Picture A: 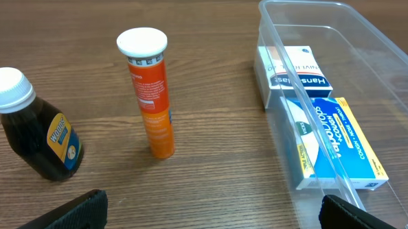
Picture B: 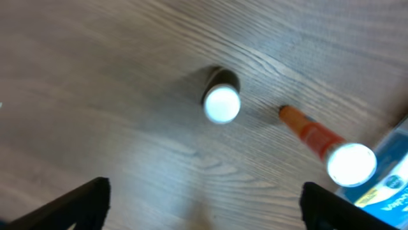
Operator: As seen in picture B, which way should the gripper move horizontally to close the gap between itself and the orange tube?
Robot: Right.
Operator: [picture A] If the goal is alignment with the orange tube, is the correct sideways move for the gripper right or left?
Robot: Left.
